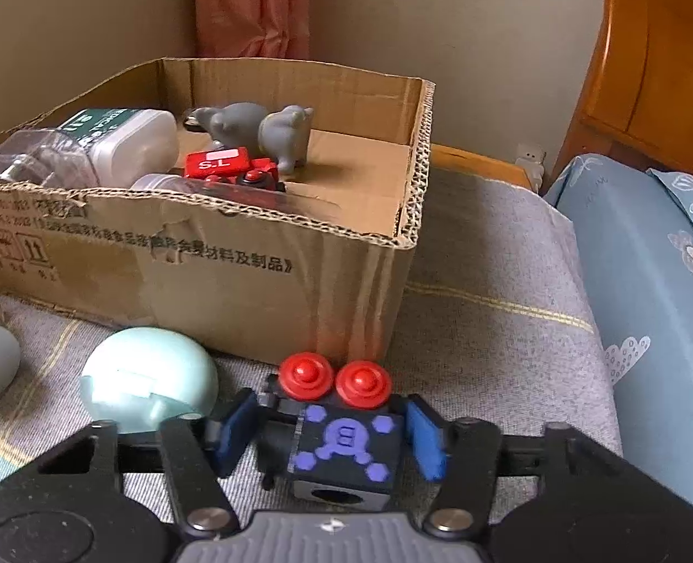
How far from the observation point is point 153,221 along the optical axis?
12.6 centimetres

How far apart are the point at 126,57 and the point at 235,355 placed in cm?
67.2

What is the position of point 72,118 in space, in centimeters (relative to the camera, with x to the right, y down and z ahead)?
(-18.7, -11.6, 22.2)

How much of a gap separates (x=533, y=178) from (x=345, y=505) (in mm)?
1121

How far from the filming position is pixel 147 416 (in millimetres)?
132

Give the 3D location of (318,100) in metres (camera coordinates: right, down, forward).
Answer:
(-0.023, -0.155, 0.326)

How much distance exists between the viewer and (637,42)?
2.112 feet

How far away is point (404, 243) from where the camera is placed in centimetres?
12.0

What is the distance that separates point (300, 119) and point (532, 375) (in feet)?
0.657

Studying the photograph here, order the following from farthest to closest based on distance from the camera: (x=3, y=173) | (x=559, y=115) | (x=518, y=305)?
1. (x=559, y=115)
2. (x=518, y=305)
3. (x=3, y=173)

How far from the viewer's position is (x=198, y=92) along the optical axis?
1.094 ft

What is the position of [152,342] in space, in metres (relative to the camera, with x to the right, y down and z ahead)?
(-0.078, 0.024, 0.151)

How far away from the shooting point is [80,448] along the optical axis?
0.234 feet

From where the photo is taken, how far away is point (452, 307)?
0.714 ft

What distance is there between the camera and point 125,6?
1.663 feet

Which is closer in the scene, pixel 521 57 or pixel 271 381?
pixel 271 381

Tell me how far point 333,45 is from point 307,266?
1.053 meters

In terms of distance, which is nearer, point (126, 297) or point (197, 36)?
point (126, 297)

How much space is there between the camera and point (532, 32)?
0.838 metres

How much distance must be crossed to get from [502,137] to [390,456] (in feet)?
3.701

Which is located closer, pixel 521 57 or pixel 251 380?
pixel 251 380

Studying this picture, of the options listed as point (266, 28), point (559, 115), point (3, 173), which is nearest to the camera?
point (3, 173)

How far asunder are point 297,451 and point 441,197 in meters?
0.238
